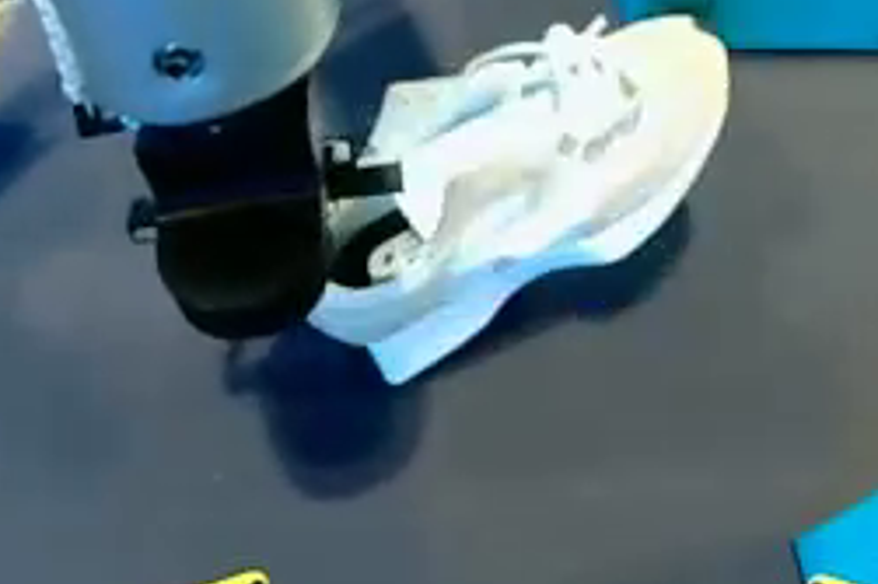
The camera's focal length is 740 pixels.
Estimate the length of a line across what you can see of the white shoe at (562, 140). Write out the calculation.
Physical size ≈ 23.9 cm
Edge pixels: (369, 252), (721, 50)
Apparent size = sqrt((721 - 369)^2 + (252 - 50)^2) = 406 px
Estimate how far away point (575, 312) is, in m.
0.48
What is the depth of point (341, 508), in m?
0.41
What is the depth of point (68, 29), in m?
0.17
